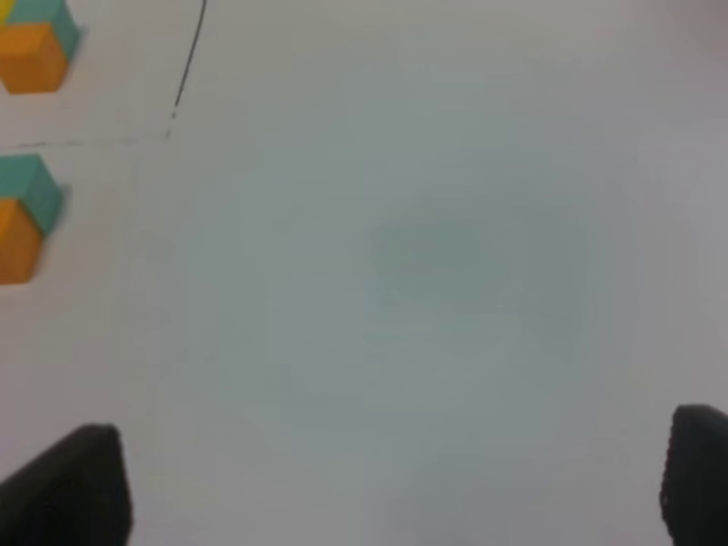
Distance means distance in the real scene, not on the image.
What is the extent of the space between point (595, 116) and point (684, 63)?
10.1 centimetres

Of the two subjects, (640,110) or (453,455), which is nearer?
(453,455)

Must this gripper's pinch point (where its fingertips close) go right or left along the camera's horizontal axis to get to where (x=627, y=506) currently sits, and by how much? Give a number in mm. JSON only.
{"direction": "right", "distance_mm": 123}

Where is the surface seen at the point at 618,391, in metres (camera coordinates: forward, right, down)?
(0.374, 0.135, 0.063)

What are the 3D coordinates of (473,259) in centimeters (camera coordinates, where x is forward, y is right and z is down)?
(43.0, 6.7, -0.9)

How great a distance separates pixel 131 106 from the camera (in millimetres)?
541

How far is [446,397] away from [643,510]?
4.25 inches

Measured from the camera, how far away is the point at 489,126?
50.7cm

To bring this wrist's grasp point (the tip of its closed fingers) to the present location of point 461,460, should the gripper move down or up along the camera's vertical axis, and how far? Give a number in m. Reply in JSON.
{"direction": "down", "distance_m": 0.065}

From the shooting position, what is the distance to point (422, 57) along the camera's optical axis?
0.561 meters

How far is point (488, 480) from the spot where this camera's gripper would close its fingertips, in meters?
0.245

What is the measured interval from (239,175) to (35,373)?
18.3 centimetres

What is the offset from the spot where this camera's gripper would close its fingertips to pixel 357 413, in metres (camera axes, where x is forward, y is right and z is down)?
(0.249, -0.007, 0.044)

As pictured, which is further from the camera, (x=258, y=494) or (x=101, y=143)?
(x=101, y=143)

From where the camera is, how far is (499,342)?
0.393 m

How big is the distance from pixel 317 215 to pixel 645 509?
10.10 inches

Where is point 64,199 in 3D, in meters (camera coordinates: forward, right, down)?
(0.478, -0.207, -0.051)

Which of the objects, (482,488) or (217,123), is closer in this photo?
(482,488)

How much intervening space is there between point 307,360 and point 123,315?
4.65 inches

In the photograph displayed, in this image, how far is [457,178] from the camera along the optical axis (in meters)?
0.476

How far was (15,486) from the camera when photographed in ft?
0.309

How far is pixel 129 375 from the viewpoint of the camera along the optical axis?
0.393 metres

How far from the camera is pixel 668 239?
17.28 inches

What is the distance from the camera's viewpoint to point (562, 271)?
0.423 m

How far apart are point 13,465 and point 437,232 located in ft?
0.899
